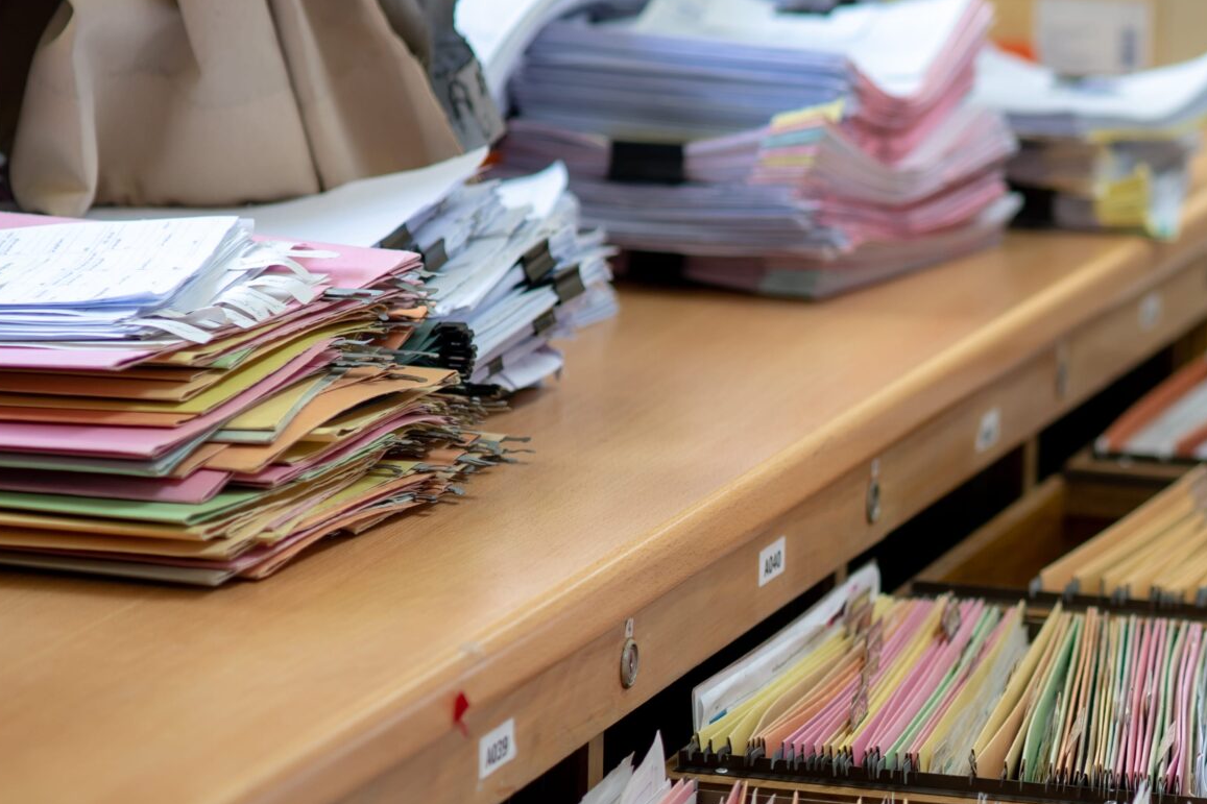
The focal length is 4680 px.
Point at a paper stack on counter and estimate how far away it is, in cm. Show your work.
Position in the image: (770, 135)
Endpoints: (525, 113), (1005, 155)
Size in pixels = sqrt((1005 - 525)^2 + (155 - 113)^2) = 482 px
Physical size: about 31.6 cm
Distance = focal length * physical size / size in pixels = 4680 * 31.6 / 482 = 306.8 cm
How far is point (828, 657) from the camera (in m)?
2.66
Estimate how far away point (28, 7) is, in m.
2.69
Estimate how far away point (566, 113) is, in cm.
308.9
